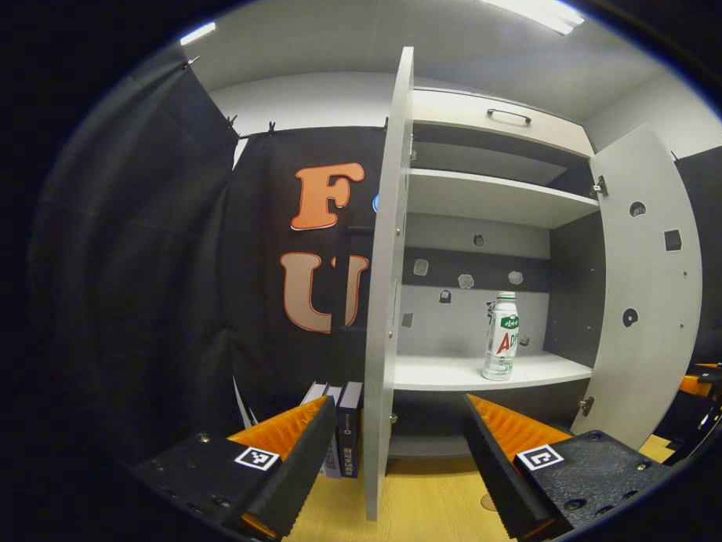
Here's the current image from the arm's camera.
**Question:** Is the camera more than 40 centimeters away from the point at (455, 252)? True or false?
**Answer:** True

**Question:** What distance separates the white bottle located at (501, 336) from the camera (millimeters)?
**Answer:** 403 millimeters

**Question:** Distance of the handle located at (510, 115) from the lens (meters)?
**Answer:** 0.422 meters

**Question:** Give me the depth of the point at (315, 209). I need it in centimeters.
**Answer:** 91.1 centimeters

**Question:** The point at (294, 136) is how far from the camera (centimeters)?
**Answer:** 98.2 centimeters

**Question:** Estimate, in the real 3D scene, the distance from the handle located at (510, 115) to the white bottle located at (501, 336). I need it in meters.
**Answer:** 0.595 meters

